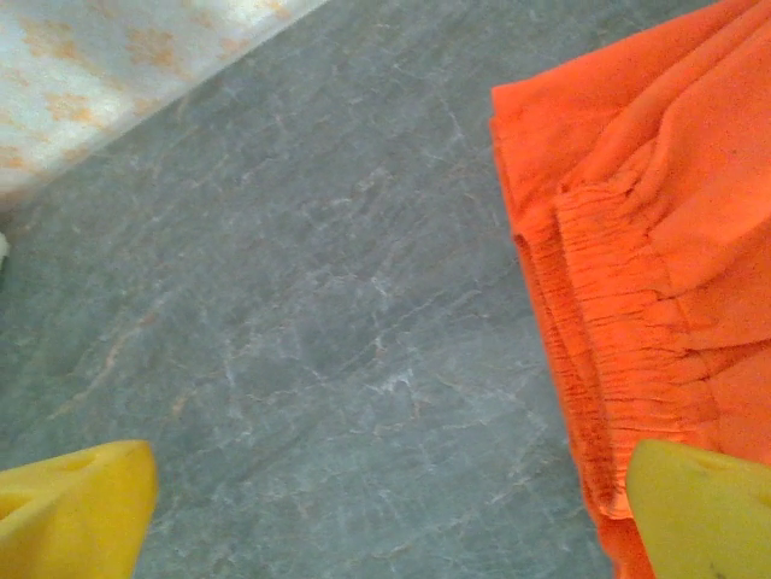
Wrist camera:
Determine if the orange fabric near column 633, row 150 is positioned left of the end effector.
no

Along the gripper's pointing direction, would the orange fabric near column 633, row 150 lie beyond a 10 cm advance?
yes

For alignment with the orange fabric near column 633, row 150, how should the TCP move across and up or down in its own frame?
right by 12.7 cm, up by 2.9 cm

